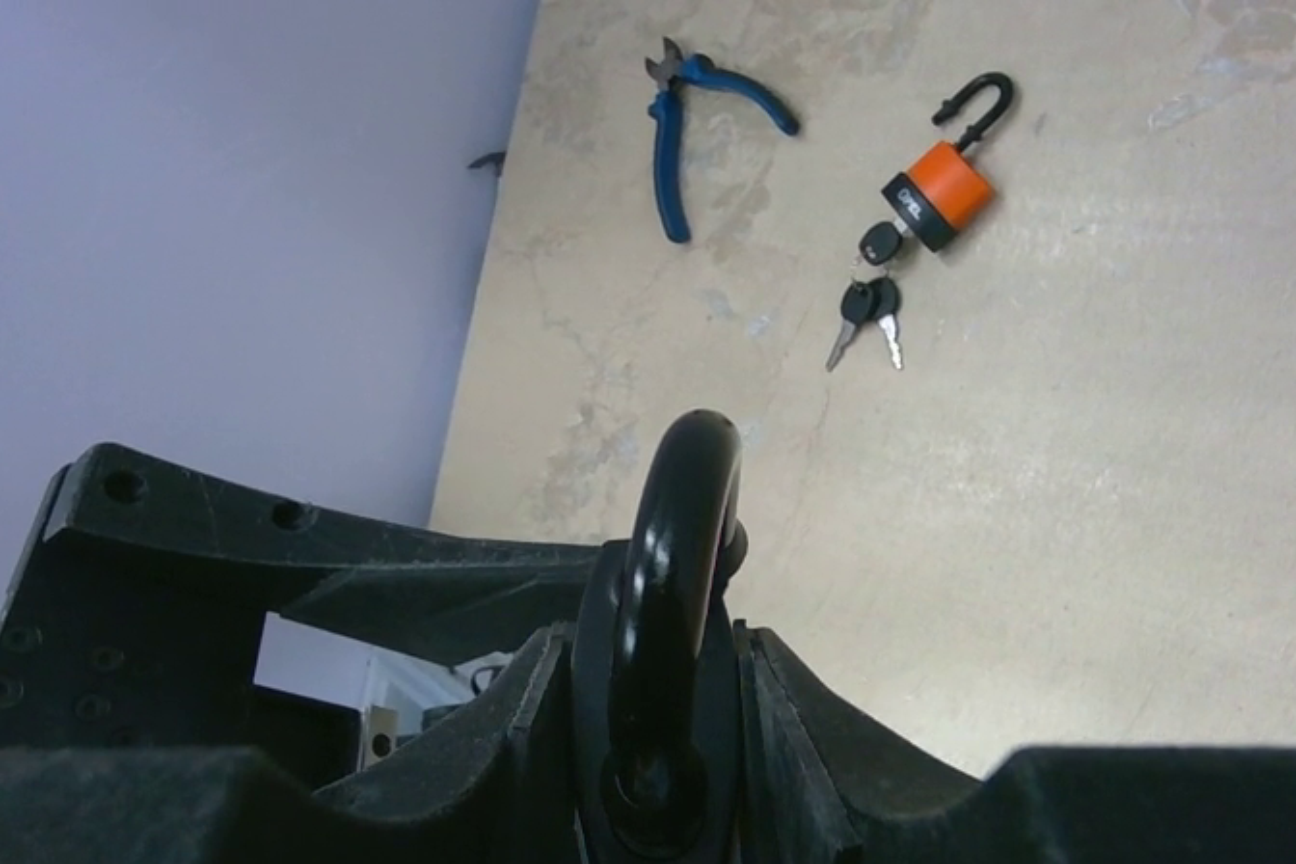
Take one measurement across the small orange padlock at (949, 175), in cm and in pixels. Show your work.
Actual size ≈ 9.1 cm
Edges: (912, 229), (1013, 84)
Size in the image = √((1013 - 912)² + (229 - 84)²) = 177 px
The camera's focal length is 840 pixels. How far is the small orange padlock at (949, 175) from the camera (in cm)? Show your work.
Distance from the camera = focal length · actual size / size in the image = 840 · 9.1 / 177 = 43.2 cm
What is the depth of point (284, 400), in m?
0.69
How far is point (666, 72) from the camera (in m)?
0.59
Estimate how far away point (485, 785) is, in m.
0.07
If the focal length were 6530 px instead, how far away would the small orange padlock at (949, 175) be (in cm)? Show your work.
Distance from the camera = focal length · actual size / size in the image = 6530 · 9.1 / 177 = 335.7 cm
